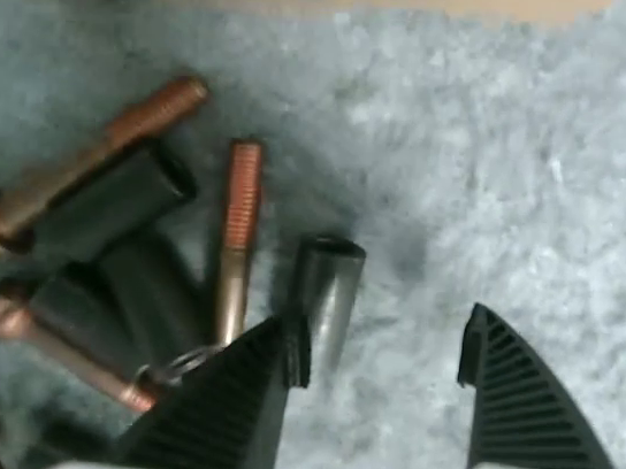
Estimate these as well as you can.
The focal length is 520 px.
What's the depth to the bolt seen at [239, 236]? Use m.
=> 0.137 m.
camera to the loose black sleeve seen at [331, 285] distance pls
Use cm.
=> 12.9 cm.
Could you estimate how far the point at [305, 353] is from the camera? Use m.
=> 0.119 m.
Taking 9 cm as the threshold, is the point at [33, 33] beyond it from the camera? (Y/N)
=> Y.
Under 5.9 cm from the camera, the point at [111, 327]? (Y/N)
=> N.
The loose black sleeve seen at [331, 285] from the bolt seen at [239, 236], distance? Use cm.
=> 2.8 cm.
